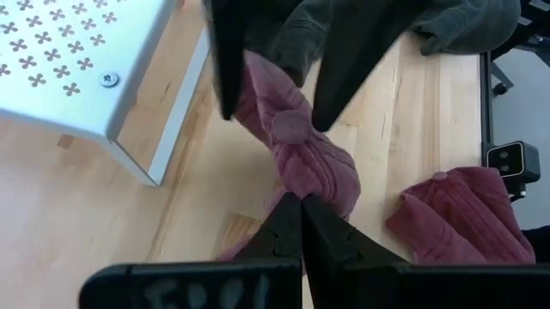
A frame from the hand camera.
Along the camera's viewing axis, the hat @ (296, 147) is 11.0 cm out.
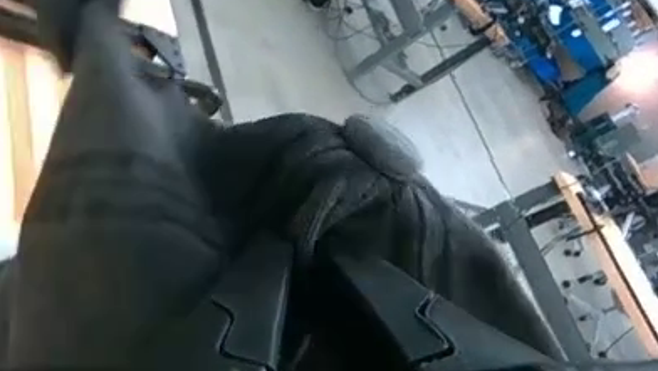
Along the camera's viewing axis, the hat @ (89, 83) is 11.4 cm out.
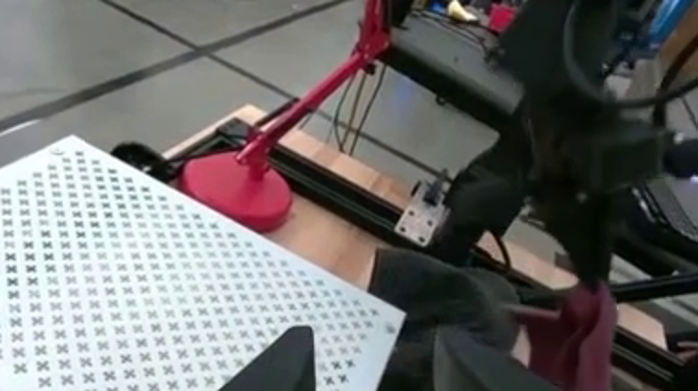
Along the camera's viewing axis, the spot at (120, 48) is 241.0 cm out.
